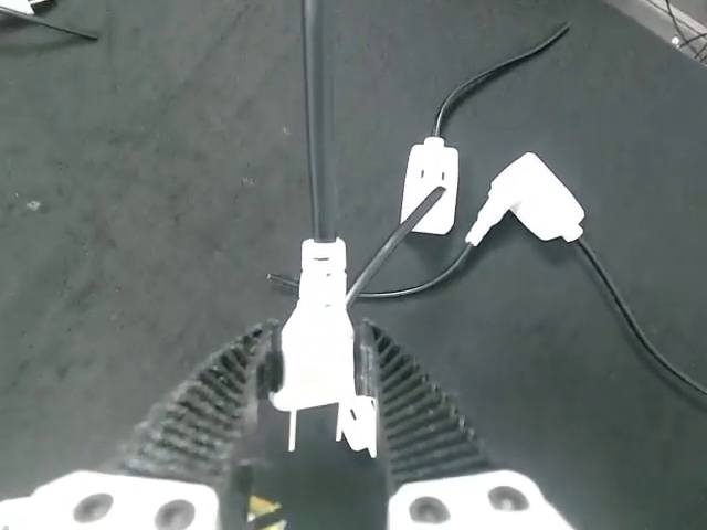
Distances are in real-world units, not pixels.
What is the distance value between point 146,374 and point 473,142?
0.235 meters

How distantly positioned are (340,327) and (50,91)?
0.281m

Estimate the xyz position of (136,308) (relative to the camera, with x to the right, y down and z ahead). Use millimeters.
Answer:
(-122, 30, 291)

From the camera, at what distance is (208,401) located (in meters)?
0.098

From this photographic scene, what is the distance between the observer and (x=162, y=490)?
75 mm

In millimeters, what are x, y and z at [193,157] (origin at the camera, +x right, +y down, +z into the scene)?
(-92, -60, 303)

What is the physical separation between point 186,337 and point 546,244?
0.216 metres

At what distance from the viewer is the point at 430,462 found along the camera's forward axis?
0.086 m

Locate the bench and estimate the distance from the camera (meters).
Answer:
(134, 166), 0.302 meters

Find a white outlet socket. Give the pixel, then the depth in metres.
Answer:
[431,187], 0.278 metres

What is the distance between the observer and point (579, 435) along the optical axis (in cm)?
28.5

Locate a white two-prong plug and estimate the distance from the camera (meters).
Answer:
(315,359), 0.128 meters

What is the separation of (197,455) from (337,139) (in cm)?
24.3

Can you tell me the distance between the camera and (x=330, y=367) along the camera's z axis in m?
0.128

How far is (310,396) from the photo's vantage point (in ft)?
0.423

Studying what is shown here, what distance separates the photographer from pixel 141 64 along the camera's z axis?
1.019ft

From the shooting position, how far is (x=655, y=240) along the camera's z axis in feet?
0.972

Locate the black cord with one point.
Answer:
(319,134)
